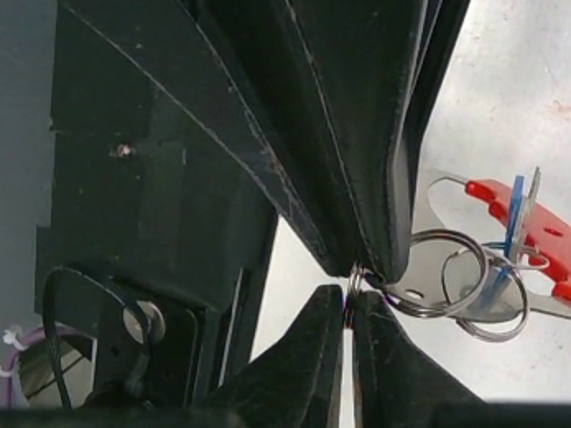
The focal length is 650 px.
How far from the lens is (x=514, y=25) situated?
286 millimetres

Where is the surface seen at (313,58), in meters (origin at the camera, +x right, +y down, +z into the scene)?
(0.004, -0.020, 0.084)

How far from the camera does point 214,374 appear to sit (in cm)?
41.0

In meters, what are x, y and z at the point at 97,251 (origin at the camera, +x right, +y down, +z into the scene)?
(-0.116, 0.023, 0.421)

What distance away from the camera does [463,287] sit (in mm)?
161

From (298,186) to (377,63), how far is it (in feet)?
0.105

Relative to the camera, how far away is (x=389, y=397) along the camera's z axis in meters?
0.083

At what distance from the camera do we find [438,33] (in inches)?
4.82

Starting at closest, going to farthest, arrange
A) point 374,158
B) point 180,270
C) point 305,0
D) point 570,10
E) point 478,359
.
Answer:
1. point 305,0
2. point 374,158
3. point 570,10
4. point 478,359
5. point 180,270

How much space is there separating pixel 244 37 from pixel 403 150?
3.6 cm

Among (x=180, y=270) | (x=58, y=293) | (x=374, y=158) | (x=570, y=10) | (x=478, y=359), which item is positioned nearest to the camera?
(x=374, y=158)

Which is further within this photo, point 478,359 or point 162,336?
point 162,336

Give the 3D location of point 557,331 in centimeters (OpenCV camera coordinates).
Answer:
(13.7, 5.9, 31.2)

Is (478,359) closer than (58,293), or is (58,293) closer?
(478,359)

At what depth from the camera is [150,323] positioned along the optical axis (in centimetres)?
40.8

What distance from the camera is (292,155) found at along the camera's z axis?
4.09 inches

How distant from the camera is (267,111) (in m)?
0.096

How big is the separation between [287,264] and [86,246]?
13.7 centimetres

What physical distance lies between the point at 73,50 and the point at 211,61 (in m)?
0.330

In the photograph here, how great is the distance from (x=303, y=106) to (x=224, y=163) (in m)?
0.276

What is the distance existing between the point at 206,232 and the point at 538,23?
0.214 m

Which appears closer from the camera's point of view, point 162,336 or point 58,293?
point 162,336

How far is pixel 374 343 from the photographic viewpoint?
0.105m
